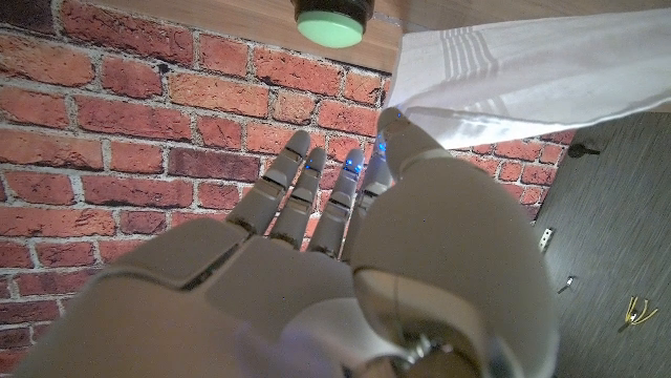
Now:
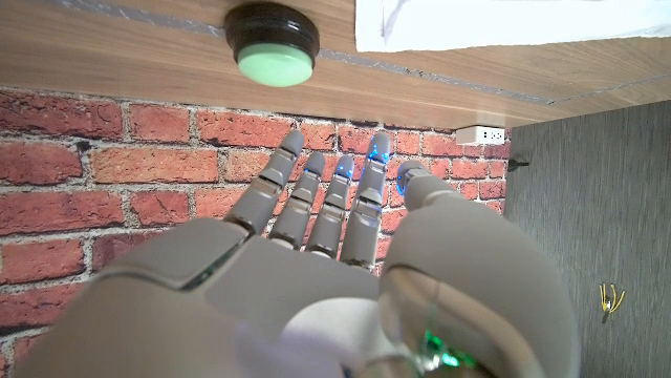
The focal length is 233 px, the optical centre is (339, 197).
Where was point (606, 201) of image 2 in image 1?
out of view
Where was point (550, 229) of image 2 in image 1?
[598, 229]
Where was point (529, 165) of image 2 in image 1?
[600, 155]
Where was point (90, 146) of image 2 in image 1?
[168, 69]
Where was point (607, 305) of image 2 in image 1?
[631, 317]
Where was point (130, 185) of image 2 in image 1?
[197, 109]
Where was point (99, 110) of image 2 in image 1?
[175, 36]
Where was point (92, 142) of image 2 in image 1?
[170, 66]
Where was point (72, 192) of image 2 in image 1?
[155, 107]
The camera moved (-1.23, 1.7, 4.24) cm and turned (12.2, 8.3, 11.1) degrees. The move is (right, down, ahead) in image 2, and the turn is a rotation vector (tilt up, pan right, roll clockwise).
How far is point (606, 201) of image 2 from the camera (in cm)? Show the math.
Match in image 1: out of view, so can't triangulate
Depth by eye ≈ 130.4 cm
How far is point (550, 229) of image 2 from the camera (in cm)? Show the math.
Match in image 1: (598, 229)
Lens distortion: small
With the camera's turn undone = (598, 229) rotated by (-12.2, -8.3, -11.1) degrees = (544, 230)
Shift in x = 544 - 550 = -6 px, too small to triangulate
Depth by eye ≈ 152.6 cm
